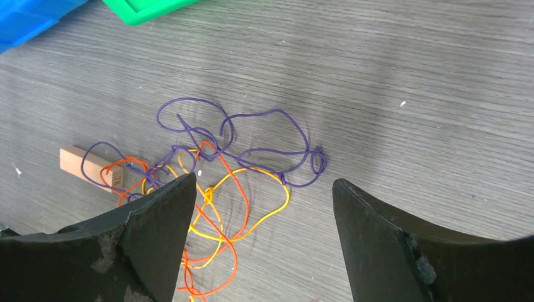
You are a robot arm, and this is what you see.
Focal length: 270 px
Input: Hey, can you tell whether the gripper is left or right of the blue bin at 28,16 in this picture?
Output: right
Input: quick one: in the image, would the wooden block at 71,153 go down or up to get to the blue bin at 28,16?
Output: up
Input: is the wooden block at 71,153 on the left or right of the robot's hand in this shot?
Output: left
